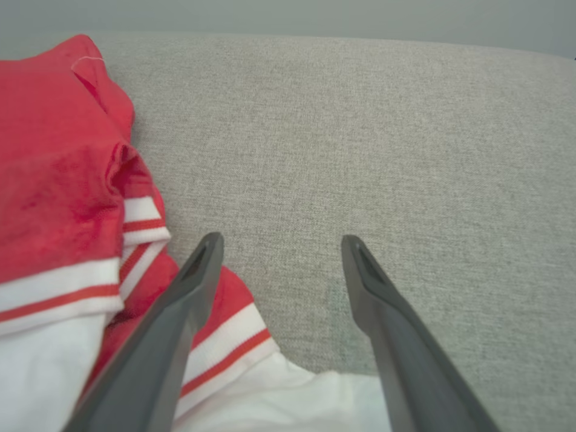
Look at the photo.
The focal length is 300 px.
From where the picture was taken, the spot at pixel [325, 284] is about 12 centimeters away.
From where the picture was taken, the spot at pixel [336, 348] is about 11 centimeters away.
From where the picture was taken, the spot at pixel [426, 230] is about 14 centimeters away.
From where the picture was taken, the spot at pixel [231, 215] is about 14 centimeters away.
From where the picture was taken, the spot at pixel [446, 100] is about 21 centimeters away.
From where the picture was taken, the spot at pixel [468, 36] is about 44 centimeters away.
